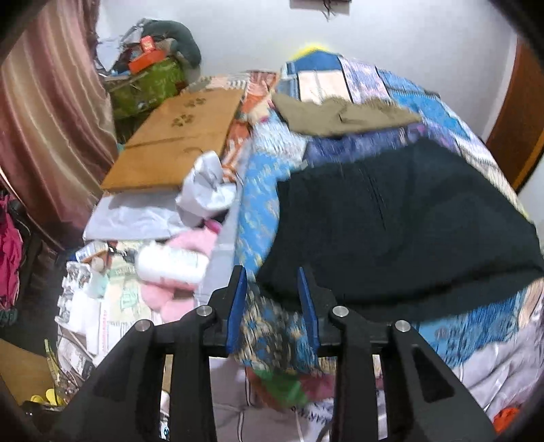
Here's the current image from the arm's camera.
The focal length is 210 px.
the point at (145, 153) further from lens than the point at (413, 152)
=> yes
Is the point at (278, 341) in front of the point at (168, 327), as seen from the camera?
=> no
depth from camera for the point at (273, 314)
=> 7.0 inches
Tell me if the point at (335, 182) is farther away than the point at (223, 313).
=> yes
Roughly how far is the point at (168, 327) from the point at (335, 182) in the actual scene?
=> 8.6 inches
